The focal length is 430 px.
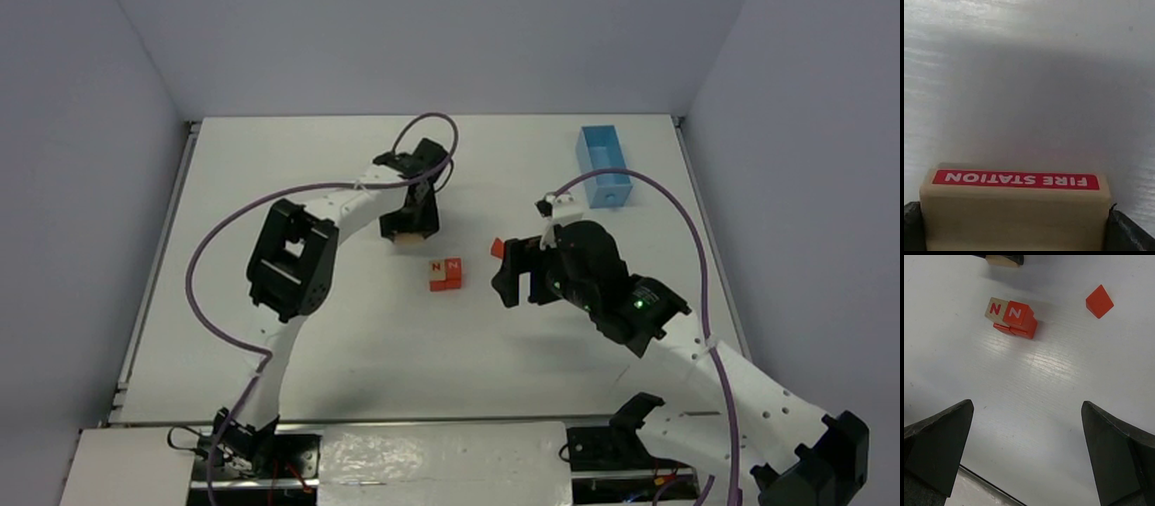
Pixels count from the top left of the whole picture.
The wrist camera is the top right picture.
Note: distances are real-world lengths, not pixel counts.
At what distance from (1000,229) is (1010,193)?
13 mm

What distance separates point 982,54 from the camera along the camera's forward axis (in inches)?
5.20

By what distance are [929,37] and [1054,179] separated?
5.7cm

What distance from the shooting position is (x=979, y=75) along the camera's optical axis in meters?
0.134

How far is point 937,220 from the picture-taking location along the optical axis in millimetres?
133

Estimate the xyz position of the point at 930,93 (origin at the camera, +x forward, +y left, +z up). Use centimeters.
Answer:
(13.8, 3.1, 1.0)

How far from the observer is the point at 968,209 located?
0.131 m

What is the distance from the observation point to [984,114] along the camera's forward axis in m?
0.139

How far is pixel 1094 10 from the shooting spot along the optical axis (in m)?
0.125

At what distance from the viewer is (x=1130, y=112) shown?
0.135 metres

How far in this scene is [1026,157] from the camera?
14.3 cm

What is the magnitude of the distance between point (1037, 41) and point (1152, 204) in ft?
0.222

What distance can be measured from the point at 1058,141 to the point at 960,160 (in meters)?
0.034

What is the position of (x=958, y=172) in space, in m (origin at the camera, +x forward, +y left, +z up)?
(0.140, 0.023, -0.015)

